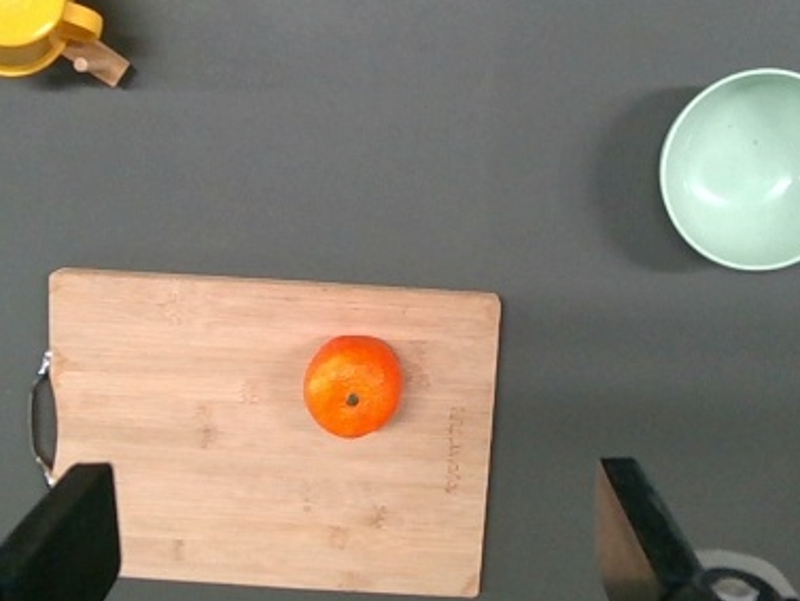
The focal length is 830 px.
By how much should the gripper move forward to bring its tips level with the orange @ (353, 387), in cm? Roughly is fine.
Close to 38cm.
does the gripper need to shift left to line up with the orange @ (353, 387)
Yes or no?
Yes.
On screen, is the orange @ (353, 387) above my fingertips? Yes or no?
Yes.
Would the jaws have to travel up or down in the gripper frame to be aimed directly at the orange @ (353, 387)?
Shift down.
